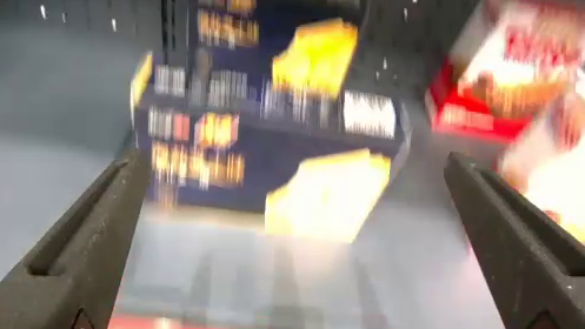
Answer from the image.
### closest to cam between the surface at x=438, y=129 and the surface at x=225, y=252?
surface at x=225, y=252

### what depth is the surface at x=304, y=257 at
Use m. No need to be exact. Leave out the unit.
0.28

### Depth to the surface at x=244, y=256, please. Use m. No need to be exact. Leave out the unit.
0.27

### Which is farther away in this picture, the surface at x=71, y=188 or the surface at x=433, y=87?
surface at x=433, y=87

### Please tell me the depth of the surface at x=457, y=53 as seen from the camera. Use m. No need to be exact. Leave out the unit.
0.44

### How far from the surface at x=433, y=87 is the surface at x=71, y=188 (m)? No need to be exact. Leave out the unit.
0.40

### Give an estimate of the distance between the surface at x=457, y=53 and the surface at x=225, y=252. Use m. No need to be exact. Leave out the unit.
0.34

